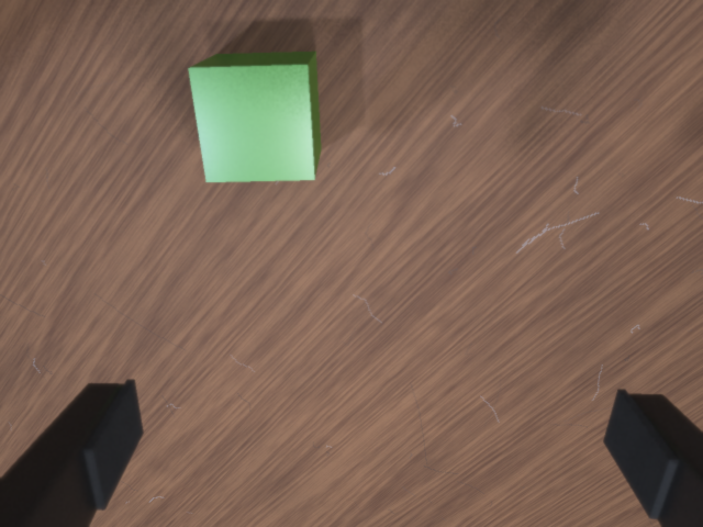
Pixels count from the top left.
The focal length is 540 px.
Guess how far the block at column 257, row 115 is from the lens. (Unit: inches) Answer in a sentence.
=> From the viewpoint of this photo, the block at column 257, row 115 is 6.2 inches away.
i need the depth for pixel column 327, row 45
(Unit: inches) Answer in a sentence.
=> Looking through the camera, pixel column 327, row 45 is about 7.1 inches away.
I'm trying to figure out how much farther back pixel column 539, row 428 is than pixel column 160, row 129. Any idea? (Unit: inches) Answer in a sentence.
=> The additional distance from the camera to pixel column 539, row 428, beyond pixel column 160, row 129, is 2.5 inches.
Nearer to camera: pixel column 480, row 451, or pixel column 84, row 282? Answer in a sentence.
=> Weighing pixel column 480, row 451 against pixel column 84, row 282 for camera distance, the nearer is pixel column 84, row 282.
